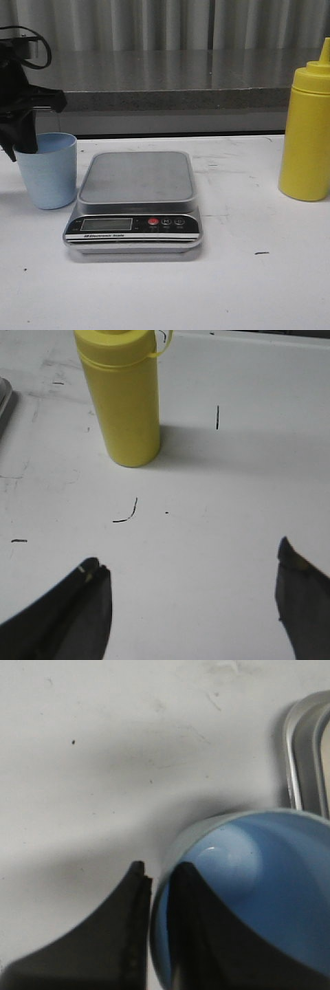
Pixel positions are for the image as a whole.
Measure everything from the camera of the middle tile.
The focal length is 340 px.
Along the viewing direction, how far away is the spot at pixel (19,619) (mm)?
80 mm

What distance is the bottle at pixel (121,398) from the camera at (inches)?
11.3 in

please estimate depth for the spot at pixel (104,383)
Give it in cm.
27.2 cm

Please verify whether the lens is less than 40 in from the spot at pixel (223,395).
yes

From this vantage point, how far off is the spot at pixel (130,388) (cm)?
27.8 cm

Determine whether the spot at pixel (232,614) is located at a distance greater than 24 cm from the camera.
yes

